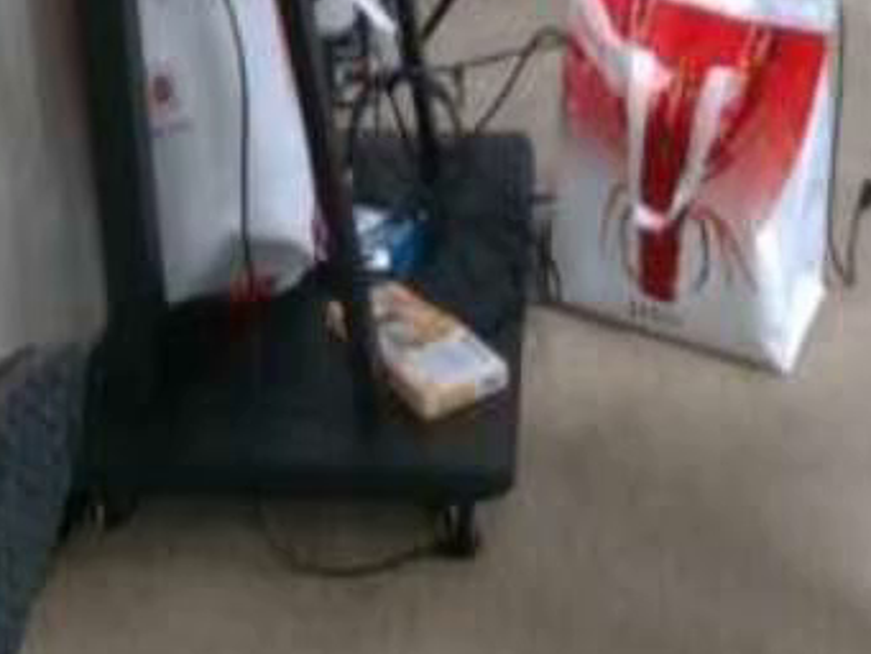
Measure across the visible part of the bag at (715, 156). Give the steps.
Real size ≈ 28.2 cm
Edges: (563, 147), (828, 164)
Size in the image = √((828 − 563)² + (164 − 147)²) = 266 px
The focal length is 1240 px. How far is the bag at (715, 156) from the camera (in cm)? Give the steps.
Distance = focal length × real size ÷ size in the image = 1240 × 28.2 ÷ 266 = 131.5 cm
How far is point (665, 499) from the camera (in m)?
1.15
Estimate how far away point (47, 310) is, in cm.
110.0
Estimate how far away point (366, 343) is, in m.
1.09
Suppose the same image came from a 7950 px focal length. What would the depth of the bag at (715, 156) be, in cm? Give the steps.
Distance = focal length × real size ÷ size in the image = 7950 × 28.2 ÷ 266 = 842.8 cm
